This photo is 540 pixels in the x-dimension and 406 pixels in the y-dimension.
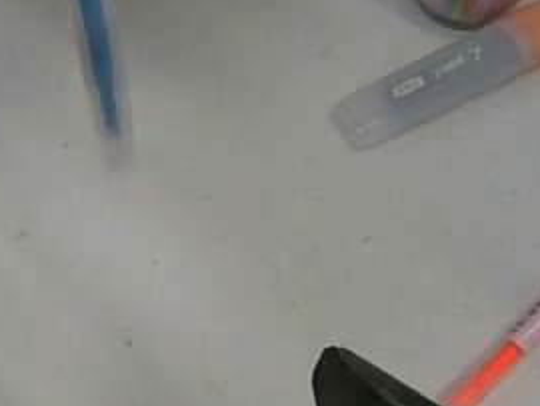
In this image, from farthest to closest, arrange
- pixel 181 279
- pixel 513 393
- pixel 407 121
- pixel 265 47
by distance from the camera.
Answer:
pixel 265 47 → pixel 407 121 → pixel 181 279 → pixel 513 393

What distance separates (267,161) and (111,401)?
0.382 ft

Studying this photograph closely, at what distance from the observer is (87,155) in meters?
0.333

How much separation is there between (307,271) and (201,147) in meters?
0.071

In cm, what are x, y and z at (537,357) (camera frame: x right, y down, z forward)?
(9.3, 5.5, 29.1)

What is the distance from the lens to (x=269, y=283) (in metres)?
0.305

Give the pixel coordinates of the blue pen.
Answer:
(83, 9)

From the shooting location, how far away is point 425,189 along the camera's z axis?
0.322 meters

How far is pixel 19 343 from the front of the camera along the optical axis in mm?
294

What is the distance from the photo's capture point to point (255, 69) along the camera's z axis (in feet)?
1.150

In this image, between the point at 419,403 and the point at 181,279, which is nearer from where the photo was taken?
the point at 419,403

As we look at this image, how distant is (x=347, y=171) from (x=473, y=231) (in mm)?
53

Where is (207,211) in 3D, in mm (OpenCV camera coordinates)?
(-26, 3, 319)

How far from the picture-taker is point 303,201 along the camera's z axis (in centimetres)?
32.1

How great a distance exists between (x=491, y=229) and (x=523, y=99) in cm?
6.0

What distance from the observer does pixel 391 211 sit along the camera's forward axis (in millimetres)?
318

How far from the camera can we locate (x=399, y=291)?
30.3 centimetres

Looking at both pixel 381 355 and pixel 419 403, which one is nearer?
pixel 419 403
